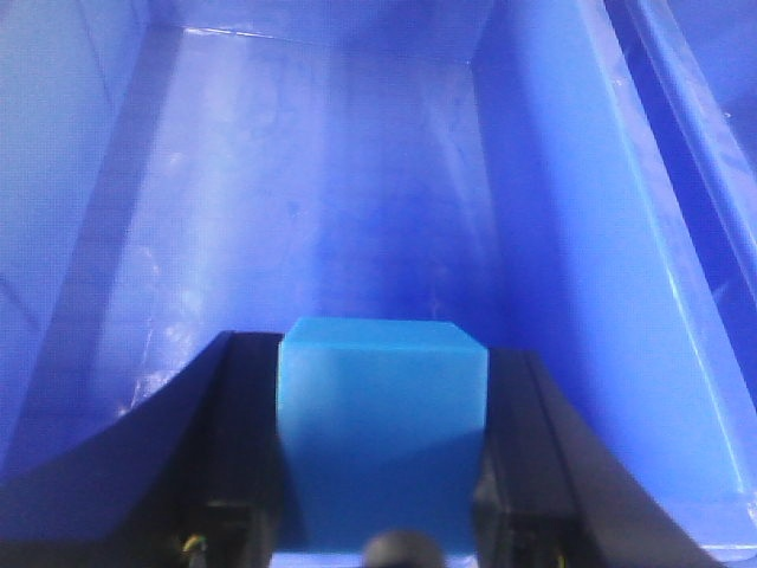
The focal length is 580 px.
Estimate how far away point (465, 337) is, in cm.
9.5
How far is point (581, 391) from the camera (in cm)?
32.1
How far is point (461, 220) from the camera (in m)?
0.474
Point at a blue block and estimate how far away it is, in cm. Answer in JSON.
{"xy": [382, 401], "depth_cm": 8.8}
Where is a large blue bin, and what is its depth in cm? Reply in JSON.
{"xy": [232, 165], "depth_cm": 47.2}
